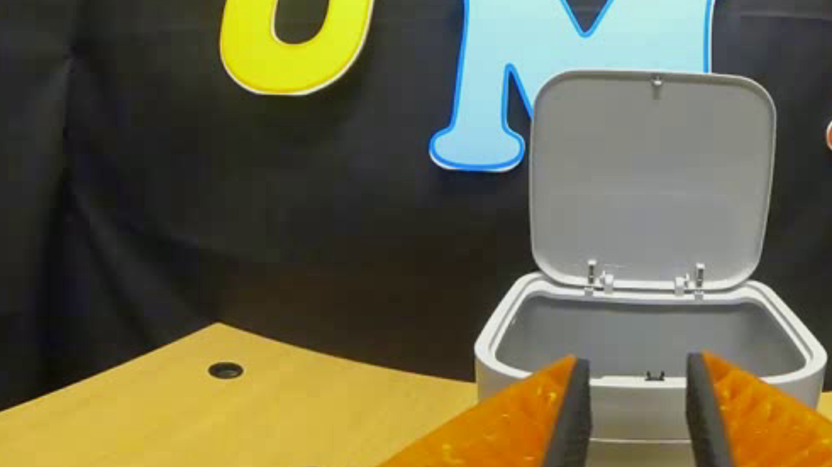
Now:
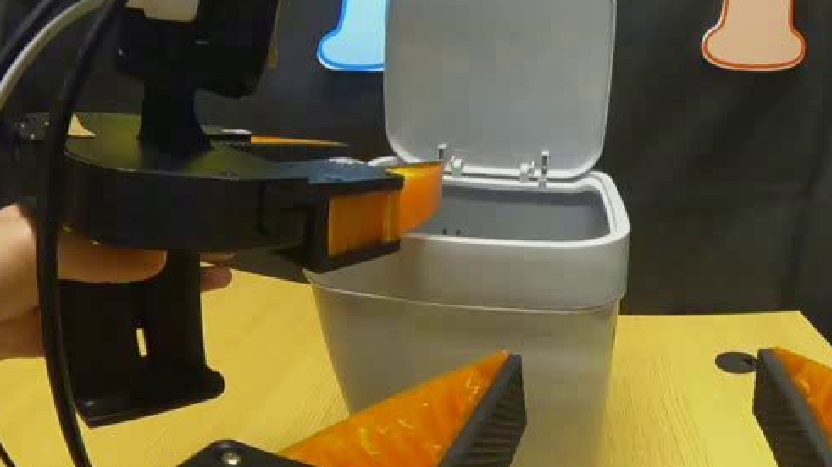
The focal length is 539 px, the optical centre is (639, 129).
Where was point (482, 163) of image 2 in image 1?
[634, 277]
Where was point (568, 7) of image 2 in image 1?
[724, 118]
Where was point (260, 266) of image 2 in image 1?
[361, 353]
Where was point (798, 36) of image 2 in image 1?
out of view
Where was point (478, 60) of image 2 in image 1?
[633, 175]
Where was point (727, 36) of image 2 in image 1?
out of view
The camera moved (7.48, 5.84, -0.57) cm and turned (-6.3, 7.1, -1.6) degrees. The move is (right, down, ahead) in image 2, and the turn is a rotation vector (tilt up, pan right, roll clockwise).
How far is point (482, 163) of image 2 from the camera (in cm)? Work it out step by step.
Same point in image 1: (634, 277)
Lens distortion: too large to triangulate
Estimated depth ≈ 45.5 cm
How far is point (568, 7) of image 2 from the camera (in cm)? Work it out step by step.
Same point in image 1: (724, 118)
Lens distortion: too large to triangulate
Estimated depth ≈ 42.4 cm
